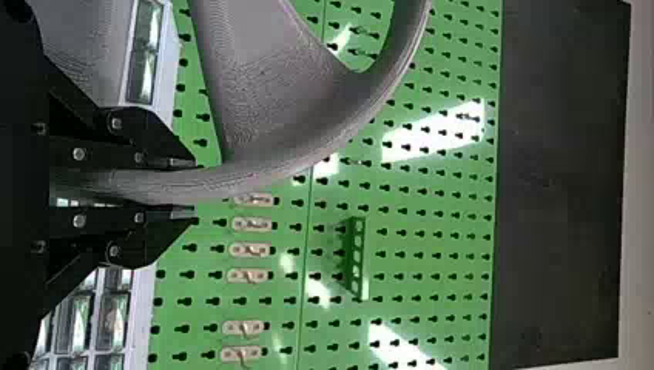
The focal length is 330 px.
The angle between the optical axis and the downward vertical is 19 deg.
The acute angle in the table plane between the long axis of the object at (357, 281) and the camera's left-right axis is 85 deg.
